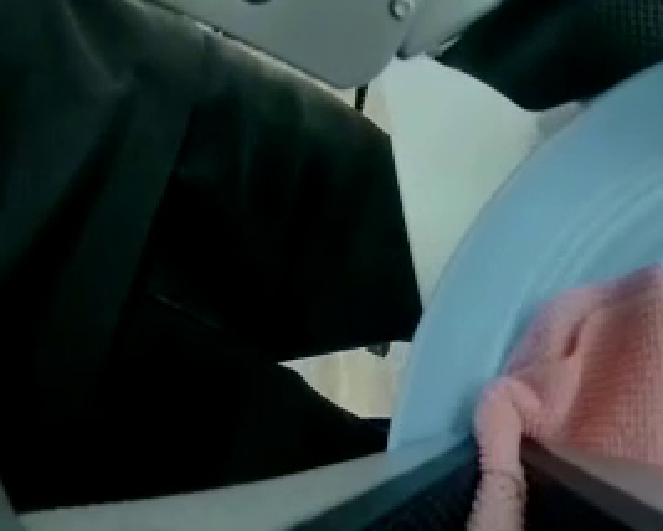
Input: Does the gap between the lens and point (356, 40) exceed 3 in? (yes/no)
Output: yes
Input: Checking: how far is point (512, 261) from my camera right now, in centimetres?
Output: 9.6 cm
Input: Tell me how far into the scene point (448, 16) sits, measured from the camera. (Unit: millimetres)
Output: 82 mm
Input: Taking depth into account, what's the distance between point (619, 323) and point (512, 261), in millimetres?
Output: 35 mm
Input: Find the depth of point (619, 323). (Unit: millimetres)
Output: 78 mm
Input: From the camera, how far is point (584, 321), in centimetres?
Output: 8.6 cm
